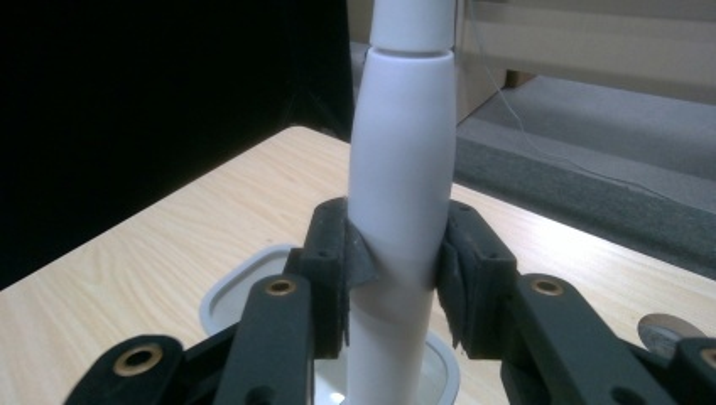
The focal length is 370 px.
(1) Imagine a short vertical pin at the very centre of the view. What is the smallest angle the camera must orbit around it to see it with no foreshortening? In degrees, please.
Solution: 41
